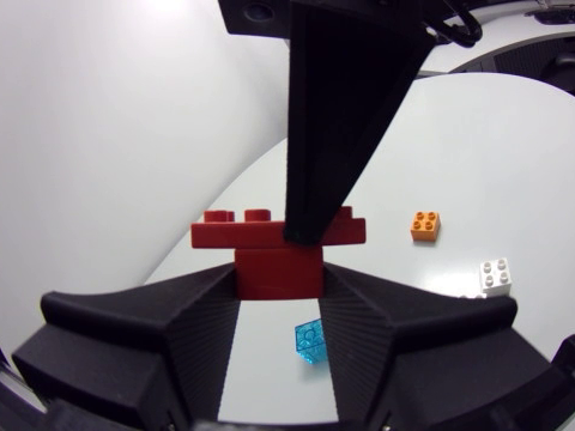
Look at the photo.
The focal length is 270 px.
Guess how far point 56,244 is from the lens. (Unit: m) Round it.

Estimated at 0.46 m.

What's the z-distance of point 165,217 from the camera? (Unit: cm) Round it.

About 69 cm.

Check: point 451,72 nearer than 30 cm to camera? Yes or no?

no

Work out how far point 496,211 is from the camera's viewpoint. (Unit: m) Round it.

It's about 0.27 m away.

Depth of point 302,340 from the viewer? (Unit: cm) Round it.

It's about 25 cm away.

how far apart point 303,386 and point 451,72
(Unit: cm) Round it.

That's roughly 87 cm.

